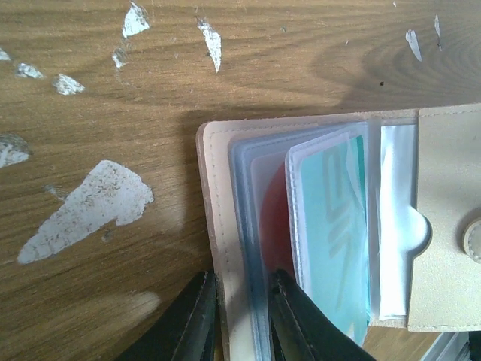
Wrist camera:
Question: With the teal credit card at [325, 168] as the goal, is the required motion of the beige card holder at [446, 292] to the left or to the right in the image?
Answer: left

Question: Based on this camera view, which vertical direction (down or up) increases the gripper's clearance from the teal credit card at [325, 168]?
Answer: down

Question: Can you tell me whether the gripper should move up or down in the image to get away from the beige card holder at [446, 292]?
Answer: up

